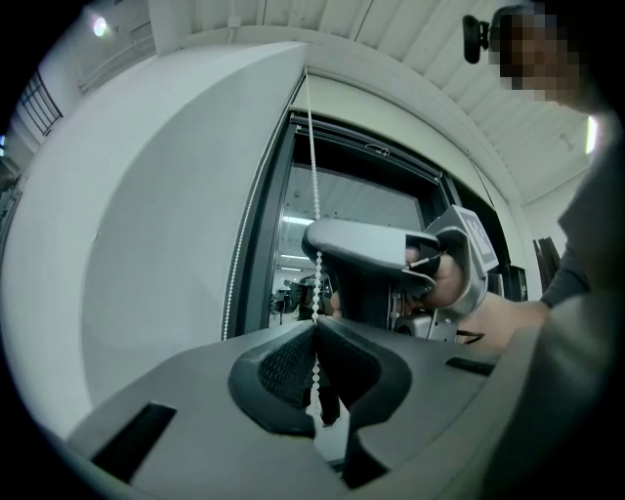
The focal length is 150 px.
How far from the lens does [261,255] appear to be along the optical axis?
311 mm

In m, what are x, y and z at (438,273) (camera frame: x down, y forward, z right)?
(0.020, 0.095, 0.102)

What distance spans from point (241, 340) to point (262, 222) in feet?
0.978

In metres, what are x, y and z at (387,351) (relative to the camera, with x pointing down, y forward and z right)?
(0.046, 0.054, 0.034)

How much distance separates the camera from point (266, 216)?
0.337 metres

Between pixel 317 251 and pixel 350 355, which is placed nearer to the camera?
pixel 350 355

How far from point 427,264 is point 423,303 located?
0.038 meters

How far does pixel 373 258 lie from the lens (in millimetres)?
90

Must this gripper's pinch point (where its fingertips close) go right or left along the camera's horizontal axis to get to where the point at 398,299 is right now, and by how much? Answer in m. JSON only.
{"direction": "right", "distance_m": 0.067}

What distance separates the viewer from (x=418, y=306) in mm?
106

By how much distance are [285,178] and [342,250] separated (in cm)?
37.3

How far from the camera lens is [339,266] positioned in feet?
0.349

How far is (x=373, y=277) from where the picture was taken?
0.107 m

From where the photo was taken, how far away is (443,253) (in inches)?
3.72

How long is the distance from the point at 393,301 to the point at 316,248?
78 millimetres

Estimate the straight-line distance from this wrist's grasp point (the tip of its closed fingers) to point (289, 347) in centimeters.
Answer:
4.4

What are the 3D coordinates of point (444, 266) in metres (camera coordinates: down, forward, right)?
(0.014, 0.093, 0.106)

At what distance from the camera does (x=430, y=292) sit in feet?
0.319

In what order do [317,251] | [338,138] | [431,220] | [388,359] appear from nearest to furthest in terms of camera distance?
[388,359] → [317,251] → [338,138] → [431,220]

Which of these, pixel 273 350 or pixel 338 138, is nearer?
pixel 273 350

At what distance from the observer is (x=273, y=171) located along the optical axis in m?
0.377

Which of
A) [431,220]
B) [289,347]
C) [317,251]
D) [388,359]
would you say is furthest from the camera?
[431,220]

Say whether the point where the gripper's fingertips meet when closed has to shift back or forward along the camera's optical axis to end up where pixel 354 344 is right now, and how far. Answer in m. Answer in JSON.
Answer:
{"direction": "back", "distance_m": 0.043}

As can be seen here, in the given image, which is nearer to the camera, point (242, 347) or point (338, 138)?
point (242, 347)

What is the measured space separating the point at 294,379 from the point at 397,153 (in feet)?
2.621

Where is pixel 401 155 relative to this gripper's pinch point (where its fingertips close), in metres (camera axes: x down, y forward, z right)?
(-0.479, 0.434, 0.406)
